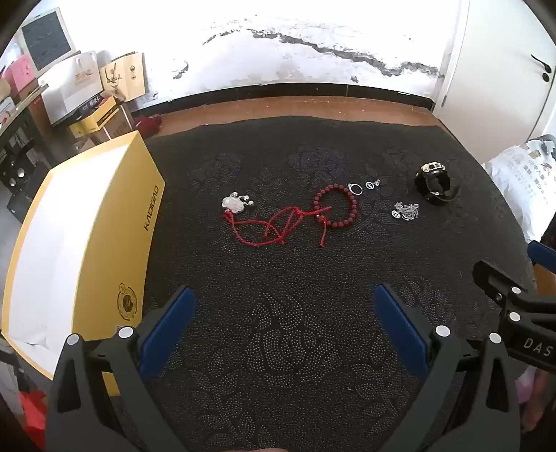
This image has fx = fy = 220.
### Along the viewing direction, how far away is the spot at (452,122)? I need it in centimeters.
112.9 cm

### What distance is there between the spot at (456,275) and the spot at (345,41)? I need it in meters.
1.512 m

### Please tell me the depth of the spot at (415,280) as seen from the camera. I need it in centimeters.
22.0 cm

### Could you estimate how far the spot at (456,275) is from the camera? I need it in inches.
8.5 in

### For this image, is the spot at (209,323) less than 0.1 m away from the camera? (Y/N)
N

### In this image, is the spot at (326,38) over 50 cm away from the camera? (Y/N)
Y

